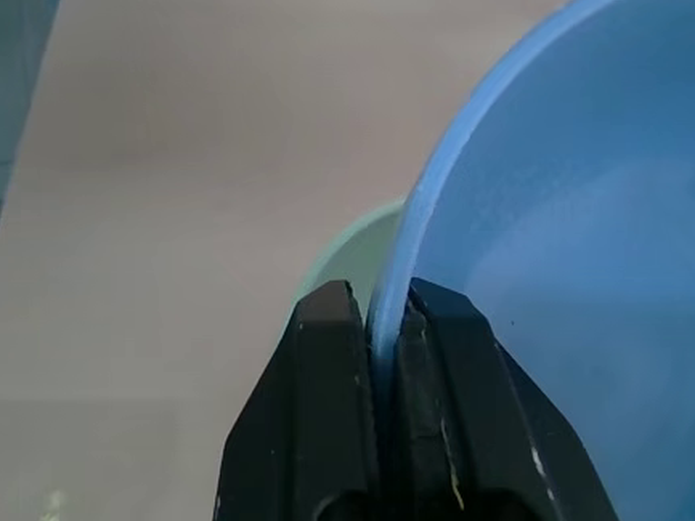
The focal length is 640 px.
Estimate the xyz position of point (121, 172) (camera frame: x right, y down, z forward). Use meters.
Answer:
(-0.093, -0.036, 0.254)

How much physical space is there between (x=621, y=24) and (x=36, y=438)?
20.3cm

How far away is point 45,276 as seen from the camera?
229mm

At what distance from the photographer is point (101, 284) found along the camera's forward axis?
231 millimetres

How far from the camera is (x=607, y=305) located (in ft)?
0.416

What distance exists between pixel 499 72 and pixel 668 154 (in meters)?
0.062

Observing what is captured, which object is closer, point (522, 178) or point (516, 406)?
point (516, 406)

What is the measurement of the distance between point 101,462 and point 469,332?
0.171m

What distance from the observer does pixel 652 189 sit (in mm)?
126

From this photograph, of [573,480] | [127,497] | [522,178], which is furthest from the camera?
[127,497]

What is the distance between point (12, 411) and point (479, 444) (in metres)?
0.192

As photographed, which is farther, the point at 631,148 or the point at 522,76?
the point at 631,148

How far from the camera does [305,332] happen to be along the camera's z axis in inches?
2.82

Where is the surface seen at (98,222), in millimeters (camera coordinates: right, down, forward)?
(-98, -15, 242)

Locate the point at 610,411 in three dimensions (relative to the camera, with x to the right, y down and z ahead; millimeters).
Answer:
(52, 30, 130)

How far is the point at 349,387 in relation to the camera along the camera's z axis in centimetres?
6.6

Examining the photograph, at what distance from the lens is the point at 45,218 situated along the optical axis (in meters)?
0.239

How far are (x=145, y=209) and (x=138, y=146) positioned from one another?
0.103 ft

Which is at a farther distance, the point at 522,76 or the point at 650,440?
the point at 650,440

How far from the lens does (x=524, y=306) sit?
12.0cm

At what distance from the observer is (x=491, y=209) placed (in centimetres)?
11.3

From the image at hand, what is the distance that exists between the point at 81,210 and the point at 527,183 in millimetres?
188

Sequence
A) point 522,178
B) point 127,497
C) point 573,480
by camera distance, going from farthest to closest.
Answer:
point 127,497, point 522,178, point 573,480
